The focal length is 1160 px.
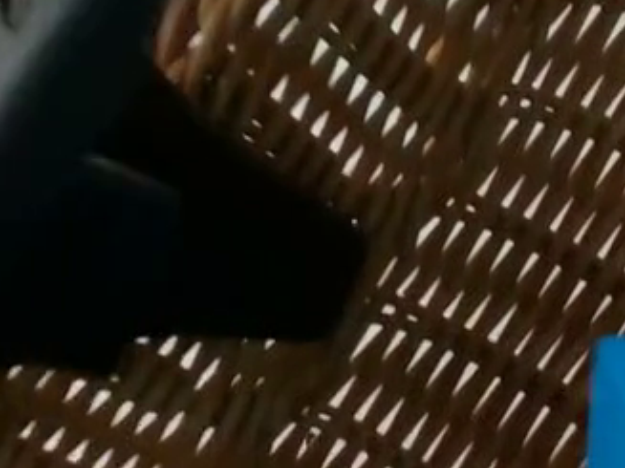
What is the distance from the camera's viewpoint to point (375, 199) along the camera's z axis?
22.9 centimetres

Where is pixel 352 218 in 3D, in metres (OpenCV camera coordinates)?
(0.008, -0.003, 0.228)

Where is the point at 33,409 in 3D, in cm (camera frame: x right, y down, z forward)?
(-4.8, 3.0, 20.3)

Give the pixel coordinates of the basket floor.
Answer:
[553, 155]

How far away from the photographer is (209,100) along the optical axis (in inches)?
7.80

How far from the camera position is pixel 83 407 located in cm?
20.8

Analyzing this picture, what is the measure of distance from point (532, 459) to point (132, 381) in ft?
0.249

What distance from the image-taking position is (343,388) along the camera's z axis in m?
0.234

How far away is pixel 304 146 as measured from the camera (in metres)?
0.215

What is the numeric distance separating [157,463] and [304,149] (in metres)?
0.065

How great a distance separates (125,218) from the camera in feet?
0.548

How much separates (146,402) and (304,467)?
0.036 m

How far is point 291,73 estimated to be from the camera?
0.211 meters

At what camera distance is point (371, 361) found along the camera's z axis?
234mm
